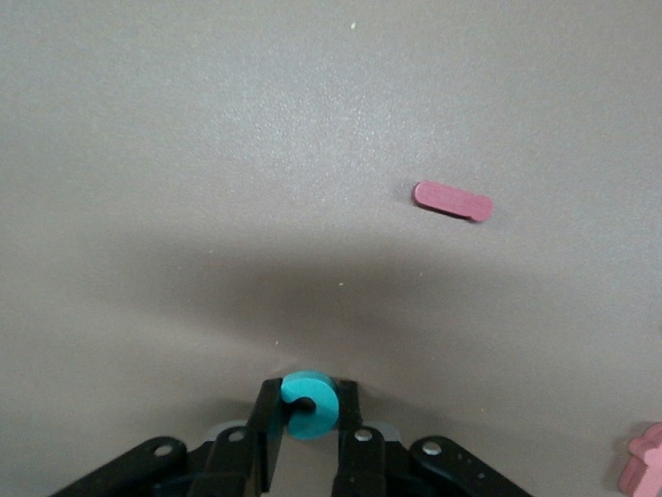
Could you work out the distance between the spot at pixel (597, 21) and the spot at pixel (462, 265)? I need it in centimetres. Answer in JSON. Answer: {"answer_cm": 9.8}
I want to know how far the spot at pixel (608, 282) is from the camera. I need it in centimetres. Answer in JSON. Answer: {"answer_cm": 15.2}
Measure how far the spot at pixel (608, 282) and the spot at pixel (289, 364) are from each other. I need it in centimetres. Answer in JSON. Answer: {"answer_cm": 12.7}
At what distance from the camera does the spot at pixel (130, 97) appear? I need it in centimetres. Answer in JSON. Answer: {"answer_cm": 14.3}
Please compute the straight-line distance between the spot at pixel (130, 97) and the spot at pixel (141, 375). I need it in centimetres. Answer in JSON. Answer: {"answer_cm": 10.4}
